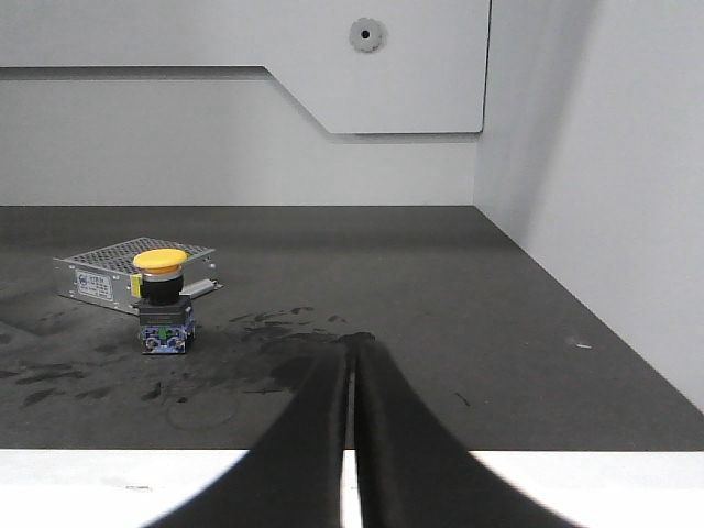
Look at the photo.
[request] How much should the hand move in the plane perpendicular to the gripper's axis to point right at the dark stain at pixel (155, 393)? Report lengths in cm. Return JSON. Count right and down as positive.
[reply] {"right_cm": -12.8, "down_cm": 15.3}
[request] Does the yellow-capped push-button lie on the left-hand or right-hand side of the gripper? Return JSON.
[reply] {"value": "left"}
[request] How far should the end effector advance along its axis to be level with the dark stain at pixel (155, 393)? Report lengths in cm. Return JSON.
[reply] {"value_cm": 20.7}
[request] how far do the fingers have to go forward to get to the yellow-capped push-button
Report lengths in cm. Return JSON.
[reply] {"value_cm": 27.1}
